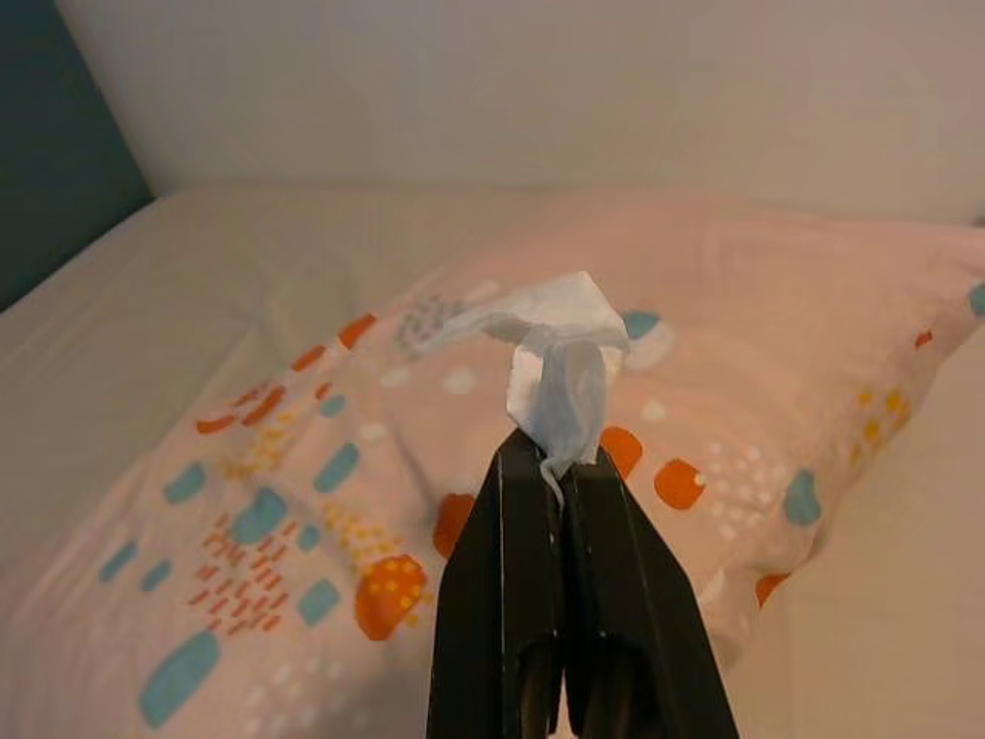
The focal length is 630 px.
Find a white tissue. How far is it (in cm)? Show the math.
Location: (570, 337)
Edge pixels: (506, 404), (610, 305)
Size in the image = sqrt((610 - 506)^2 + (404 - 305)^2) = 144 px
Actual size ≈ 2.3 cm
Depth = focal length * actual size / size in the image = 630 * 2.3 / 144 = 10.1 cm
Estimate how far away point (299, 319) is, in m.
0.693
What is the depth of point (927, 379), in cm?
37.1
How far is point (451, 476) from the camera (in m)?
0.288
